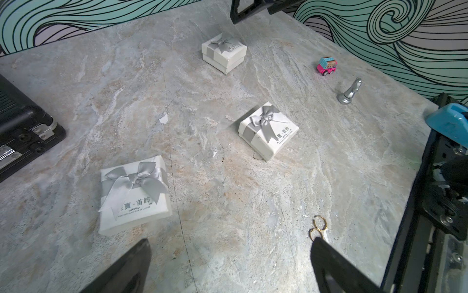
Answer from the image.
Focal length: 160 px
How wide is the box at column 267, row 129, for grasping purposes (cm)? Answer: 7.2 cm.
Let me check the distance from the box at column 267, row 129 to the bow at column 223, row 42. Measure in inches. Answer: 9.1 in.
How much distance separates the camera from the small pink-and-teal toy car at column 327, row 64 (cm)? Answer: 40.2 cm.
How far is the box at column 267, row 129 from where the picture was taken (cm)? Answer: 27.3 cm.
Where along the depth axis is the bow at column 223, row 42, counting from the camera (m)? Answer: 0.370 m.
